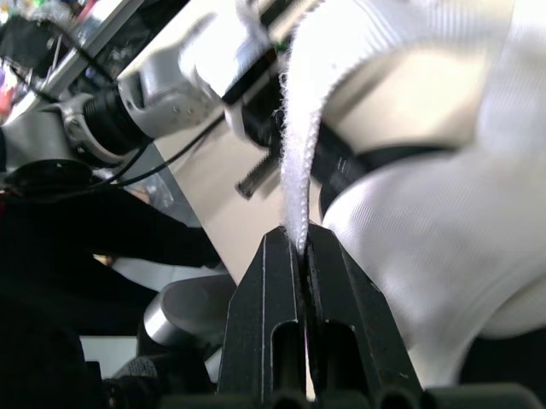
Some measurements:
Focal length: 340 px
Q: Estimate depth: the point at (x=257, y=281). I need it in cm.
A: 7.1 cm.
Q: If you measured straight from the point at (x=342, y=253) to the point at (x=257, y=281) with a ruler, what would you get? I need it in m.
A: That's roughly 0.020 m.
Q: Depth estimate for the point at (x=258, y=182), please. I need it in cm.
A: Its depth is about 26.7 cm.
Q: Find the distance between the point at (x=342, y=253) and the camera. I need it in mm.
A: Estimated at 76 mm.
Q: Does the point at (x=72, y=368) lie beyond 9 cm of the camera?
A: Yes.
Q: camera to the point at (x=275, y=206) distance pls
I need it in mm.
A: That's 271 mm.
